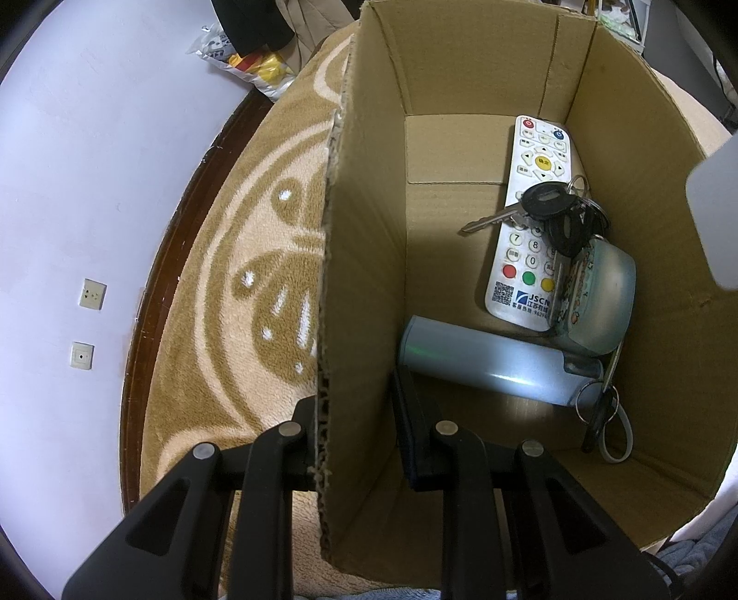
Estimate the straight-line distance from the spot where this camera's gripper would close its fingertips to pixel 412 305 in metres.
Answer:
0.05

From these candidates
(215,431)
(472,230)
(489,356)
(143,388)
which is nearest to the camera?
(489,356)

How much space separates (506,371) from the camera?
0.381ft

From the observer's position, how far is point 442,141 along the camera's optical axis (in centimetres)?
17.7

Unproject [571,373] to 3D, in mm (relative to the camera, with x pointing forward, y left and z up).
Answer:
(108, -100, -35)

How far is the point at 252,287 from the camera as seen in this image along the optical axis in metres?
0.21

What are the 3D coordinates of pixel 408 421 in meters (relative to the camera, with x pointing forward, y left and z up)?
(0.084, -0.014, -0.038)

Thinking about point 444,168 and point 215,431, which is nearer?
point 444,168

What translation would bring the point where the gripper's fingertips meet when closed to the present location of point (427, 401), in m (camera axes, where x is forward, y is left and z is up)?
(-0.036, -0.022, -0.001)

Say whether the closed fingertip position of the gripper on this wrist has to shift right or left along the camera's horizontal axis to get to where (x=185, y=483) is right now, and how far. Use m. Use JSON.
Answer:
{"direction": "left", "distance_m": 0.047}

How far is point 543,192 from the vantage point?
0.411 ft

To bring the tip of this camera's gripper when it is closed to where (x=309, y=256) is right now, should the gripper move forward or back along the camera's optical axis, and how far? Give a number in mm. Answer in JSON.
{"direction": "forward", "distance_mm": 71}

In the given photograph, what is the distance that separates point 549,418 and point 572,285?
0.07 metres

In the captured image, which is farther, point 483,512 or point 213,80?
point 213,80

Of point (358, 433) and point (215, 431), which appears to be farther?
point (215, 431)

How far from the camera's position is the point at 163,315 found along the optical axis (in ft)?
2.83

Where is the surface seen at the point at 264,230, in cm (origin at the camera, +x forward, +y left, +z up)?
(22.0, 8.3, 5.8)

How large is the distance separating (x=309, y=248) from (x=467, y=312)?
11.9 cm

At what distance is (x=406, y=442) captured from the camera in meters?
0.08

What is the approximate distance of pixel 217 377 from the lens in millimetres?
204

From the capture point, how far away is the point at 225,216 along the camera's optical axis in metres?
0.24

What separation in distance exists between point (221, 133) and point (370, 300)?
1.14 m

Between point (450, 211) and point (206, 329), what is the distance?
0.21m

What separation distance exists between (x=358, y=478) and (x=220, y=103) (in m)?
1.20

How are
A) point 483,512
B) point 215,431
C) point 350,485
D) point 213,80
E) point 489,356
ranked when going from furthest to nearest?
point 213,80 > point 215,431 > point 489,356 > point 350,485 > point 483,512

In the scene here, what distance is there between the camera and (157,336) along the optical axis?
2.769 feet

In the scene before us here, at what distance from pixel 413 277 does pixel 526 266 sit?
0.213 ft
